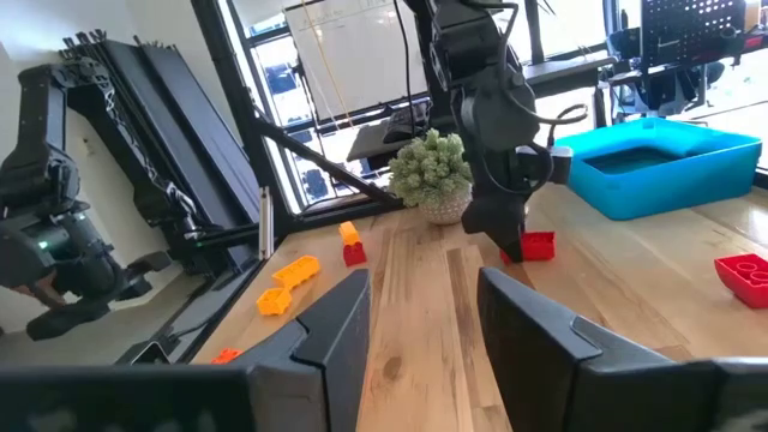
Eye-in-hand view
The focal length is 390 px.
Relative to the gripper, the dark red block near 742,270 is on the right.
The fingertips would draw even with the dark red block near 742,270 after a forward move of 20 cm.
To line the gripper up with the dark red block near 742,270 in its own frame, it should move 29 cm to the right and 10 cm down.
